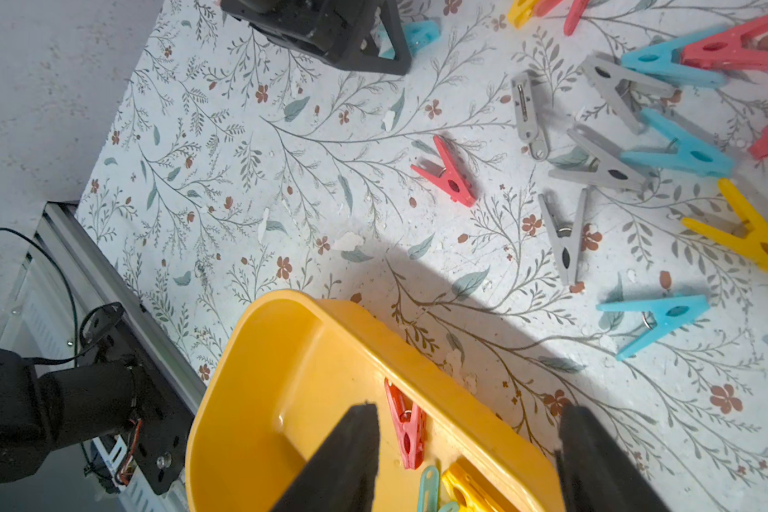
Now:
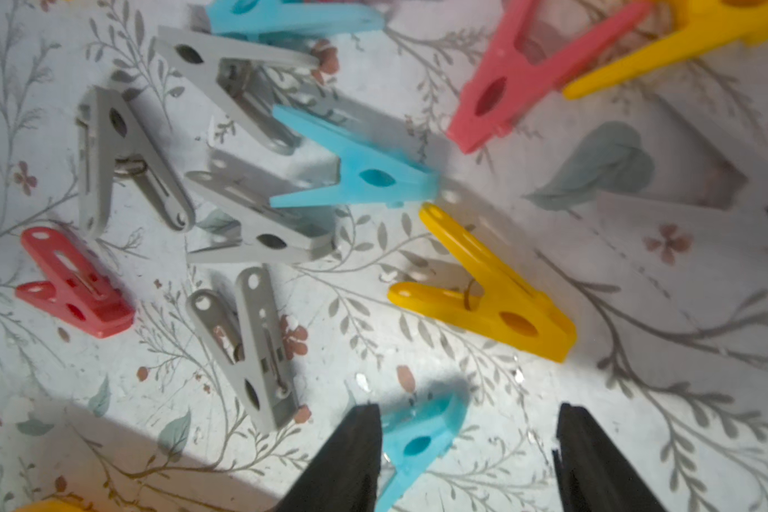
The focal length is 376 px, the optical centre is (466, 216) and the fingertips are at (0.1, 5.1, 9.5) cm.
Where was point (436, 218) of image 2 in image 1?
[729, 186]
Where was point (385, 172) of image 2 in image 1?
[707, 154]
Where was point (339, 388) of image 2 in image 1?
[612, 276]
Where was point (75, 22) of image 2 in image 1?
[512, 40]
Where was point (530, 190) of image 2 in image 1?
out of view
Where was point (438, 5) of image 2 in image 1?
[754, 85]
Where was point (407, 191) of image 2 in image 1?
[719, 167]
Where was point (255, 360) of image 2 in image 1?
[577, 238]
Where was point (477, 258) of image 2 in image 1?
[753, 211]
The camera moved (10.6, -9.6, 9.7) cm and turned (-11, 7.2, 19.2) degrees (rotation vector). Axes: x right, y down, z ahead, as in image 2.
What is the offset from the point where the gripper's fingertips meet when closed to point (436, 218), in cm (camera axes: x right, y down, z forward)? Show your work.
Match in image 1: (729, 186)
Lens distortion: small
With the camera's turn undone = (729, 186) rotated by (11, -7.2, -19.2) degrees = (641, 41)
Disparity in x = 641 − 436 = 205 px
Pixels from centre = 641 − 466 = 175 px
Depth = (focal length × move right − pixels from centre × move ahead) / disparity = (376 × 10.6 − 175 × 9.7) / 205 = (3985.6 − 1697.5) / 205 = 2288.1 / 205 = 11.2 cm
Right of the camera = (x − centre x) × depth / focal length = (436 − 466) × 11.2 / 376 = -0.9 cm
Down from the camera = (y − centre y) × depth / focal length = (218 − 216) × 11.2 / 376 = 0.1 cm
From the fingertips = (right, down, depth) − fingertips = (-0.9, 0.1, 11.2) − (0.1, 5.1, 9.5) = (-1.0, -5.0, 1.7) cm
Would closing now pinch that exact spot? no
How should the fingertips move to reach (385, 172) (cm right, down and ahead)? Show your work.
Match in image 1: (707, 154)
Lens distortion: small
With the camera's turn undone = (707, 154) rotated by (11, -7.2, -19.2) degrees = (615, 14)
Disparity in x = 615 − 385 = 230 px
Pixels from centre = 615 − 466 = 149 px
Depth = (focal length × move right − pixels from centre × move ahead) / disparity = (376 × 10.6 − 149 × 9.7) / 230 = (3985.6 − 1445.3) / 230 = 2540.3 / 230 = 11.0 cm
Right of the camera = (x − centre x) × depth / focal length = (385 − 466) × 11.0 / 376 = -2.4 cm
Down from the camera = (y − centre y) × depth / focal length = (172 − 216) × 11.0 / 376 = -1.3 cm
From the fingertips = (right, down, depth) − fingertips = (-2.4, -1.3, 11.0) − (0.1, 5.1, 9.5) = (-2.5, -6.4, 1.5) cm
Would closing now pinch that exact spot? no
